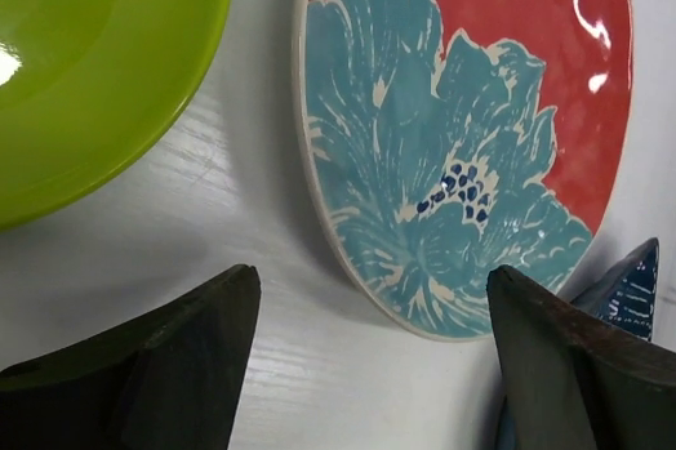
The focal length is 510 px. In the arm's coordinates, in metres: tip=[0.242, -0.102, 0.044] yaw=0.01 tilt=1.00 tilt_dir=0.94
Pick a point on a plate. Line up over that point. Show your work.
Plate: pixel (462, 30)
Spot straight below the gripper: (347, 268)
Error right in the image ~ 0.068 m
Error up in the image ~ 0.083 m
Image right, in the arm's axes = (cos(yaw), sin(yaw)) = (cos(0.01), sin(0.01)) = (1.000, 0.010)
Image up, in the arm's axes = (-sin(yaw), cos(yaw)) = (-0.010, 1.000)
Move = error right * image right + error up * image up = 0.068 * (1.000, 0.010) + 0.083 * (-0.010, 1.000) = (0.067, 0.084) m
New position = tip + move = (0.242, -0.102) + (0.067, 0.084) = (0.309, -0.018) m
Length of the move = sqrt(0.067**2 + 0.084**2) = 0.107 m
Lined up to begin with (within 0.02 m)? 0.107 >= 0.02, so no
